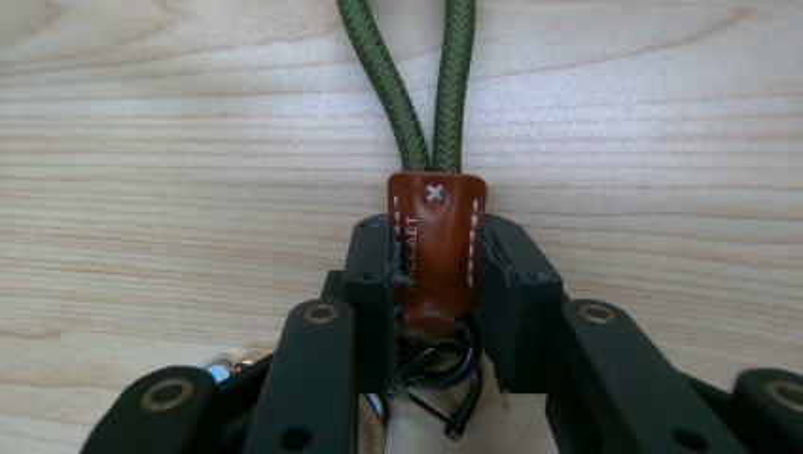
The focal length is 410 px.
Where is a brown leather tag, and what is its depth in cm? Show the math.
Pixel: (436, 201)
Opposite edges: (437, 173), (437, 328)
Size in pixels = 328 - 173 = 155 px
Actual size ≈ 3.2 cm
Depth = focal length × actual size / size in pixels = 410 × 3.2 / 155 = 8.5 cm
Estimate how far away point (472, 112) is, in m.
0.108
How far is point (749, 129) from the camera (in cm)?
10.2
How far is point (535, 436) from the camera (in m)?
0.114
